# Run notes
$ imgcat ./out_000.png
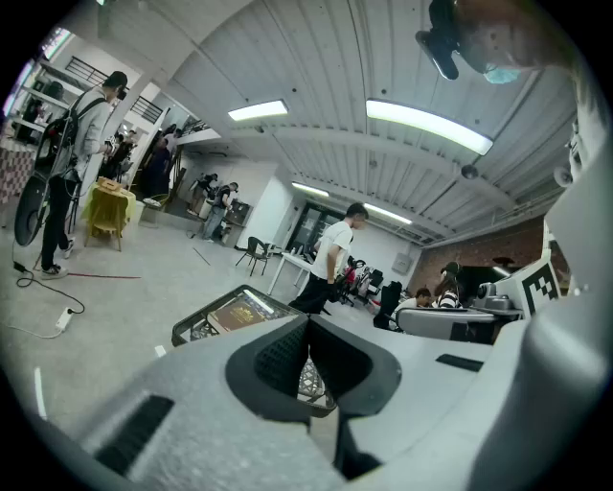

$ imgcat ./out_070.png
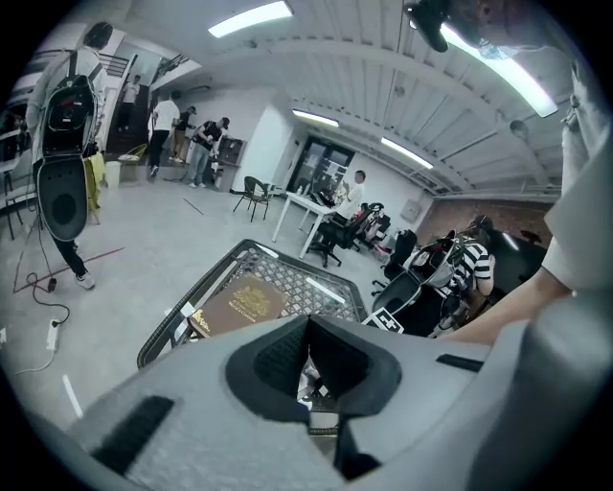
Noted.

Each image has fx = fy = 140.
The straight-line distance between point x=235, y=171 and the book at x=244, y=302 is 3.78 metres.
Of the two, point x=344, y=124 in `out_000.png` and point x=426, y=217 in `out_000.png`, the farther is point x=426, y=217 in `out_000.png`.
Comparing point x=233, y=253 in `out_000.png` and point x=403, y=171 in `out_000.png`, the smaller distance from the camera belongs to point x=403, y=171 in `out_000.png`.
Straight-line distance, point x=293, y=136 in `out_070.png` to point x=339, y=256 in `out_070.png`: 3.98 metres.
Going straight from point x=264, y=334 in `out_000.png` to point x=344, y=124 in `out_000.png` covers 2.61 metres.
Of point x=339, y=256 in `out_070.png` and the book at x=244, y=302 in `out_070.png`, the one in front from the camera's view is the book at x=244, y=302 in `out_070.png`.
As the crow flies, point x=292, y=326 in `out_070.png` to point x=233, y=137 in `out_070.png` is 4.37 metres.
